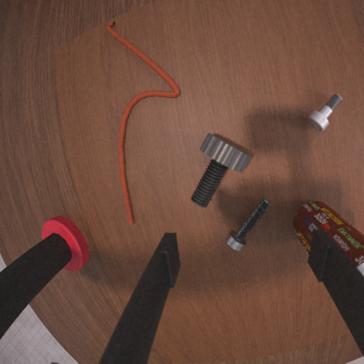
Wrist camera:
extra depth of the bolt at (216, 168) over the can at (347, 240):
79 millimeters
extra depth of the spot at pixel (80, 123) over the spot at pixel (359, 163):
66 millimeters
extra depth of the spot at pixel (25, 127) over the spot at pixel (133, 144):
37 millimeters
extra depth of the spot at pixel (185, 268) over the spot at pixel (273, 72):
77 millimeters
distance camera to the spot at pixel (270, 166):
217 millimeters
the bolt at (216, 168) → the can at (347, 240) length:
133 millimeters
